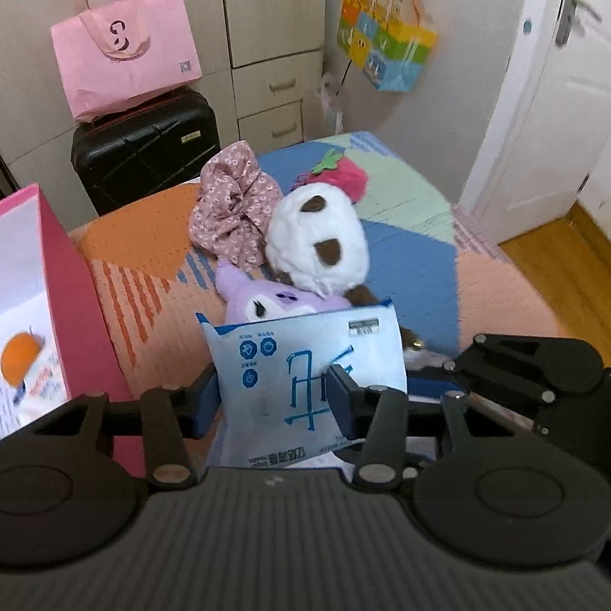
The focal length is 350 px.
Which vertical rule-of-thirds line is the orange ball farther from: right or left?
right
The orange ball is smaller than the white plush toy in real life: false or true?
true
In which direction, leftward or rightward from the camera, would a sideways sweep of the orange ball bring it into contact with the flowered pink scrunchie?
rightward
